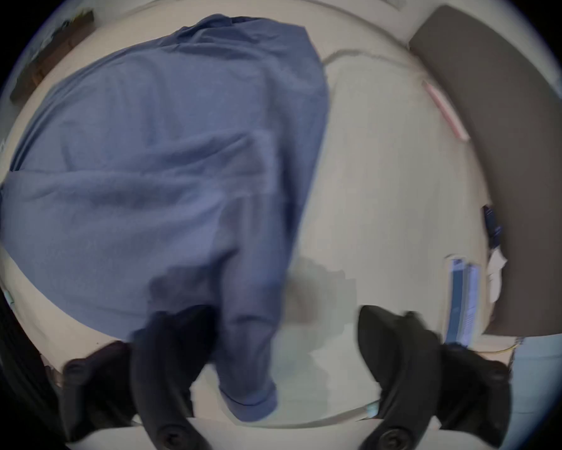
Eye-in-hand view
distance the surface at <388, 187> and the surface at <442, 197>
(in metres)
The surface at <388, 187> and the surface at <442, 197> are 0.133 m apart.
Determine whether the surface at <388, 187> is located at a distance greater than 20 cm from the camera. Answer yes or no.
No
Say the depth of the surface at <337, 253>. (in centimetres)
The surface at <337, 253> is at a depth of 13.6 cm.
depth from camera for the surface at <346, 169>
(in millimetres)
Along the camera's viewing axis, the surface at <346, 169> is 151 mm out.
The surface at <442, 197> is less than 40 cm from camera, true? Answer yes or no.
Yes
